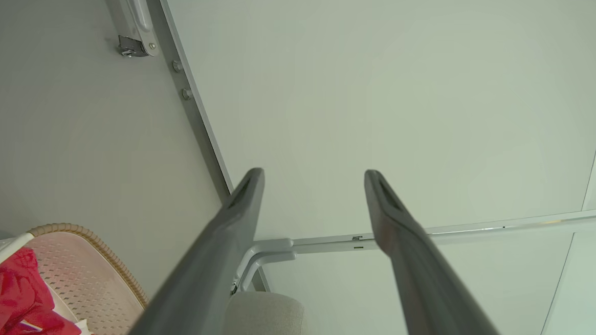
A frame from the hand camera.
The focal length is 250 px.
What depth does the camera see the point at (45, 298) at? No need to be exact. Answer: 37 cm.
So how far away from us is the point at (390, 113) in this picture? No need to be exact. Answer: 71 cm.
Which is the closer of the two, the point at (566, 12) or the point at (68, 310)? Answer: The point at (68, 310).
Is it more than 20 cm from the camera to the point at (472, 3)? Answer: Yes.
Would you say the point at (103, 76) is behind the point at (457, 183), depth-wise, from the camera's view? Answer: No.
Now find how far the point at (457, 183) is from the point at (566, 12). No need to be exact. Answer: 51 cm.
